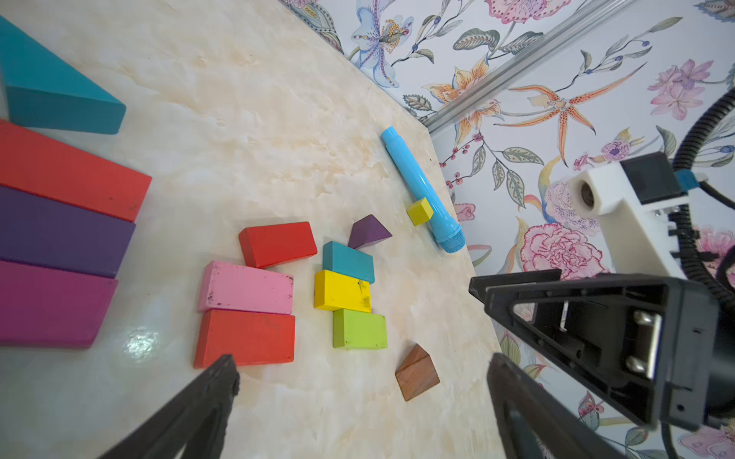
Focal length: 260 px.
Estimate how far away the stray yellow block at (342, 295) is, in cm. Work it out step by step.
Actual size: about 2.9 cm
Endpoints: (342, 308), (344, 275)
Size in the image = sqrt((344 - 342)^2 + (308 - 275)^2) = 33 px
Distance from the camera = focal length * actual size / size in the image = 260 * 2.9 / 33 = 22.8 cm
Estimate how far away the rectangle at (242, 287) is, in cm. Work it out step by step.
Actual size: about 6.0 cm
Endpoints: (201, 286), (292, 289)
Size in the image = sqrt((292 - 201)^2 + (289 - 286)^2) = 91 px
Distance from the camera = focal length * actual size / size in the image = 260 * 6.0 / 91 = 17.1 cm
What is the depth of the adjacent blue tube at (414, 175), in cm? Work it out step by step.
Actual size: about 23.0 cm
Endpoints: (387, 129), (458, 250)
Size in the image = sqrt((458 - 387)^2 + (250 - 129)^2) = 140 px
Distance from the camera = focal length * actual size / size in the image = 260 * 23.0 / 140 = 42.7 cm
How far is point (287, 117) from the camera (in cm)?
29.1
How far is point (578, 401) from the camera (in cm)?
48.0
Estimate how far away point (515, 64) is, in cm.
60.3
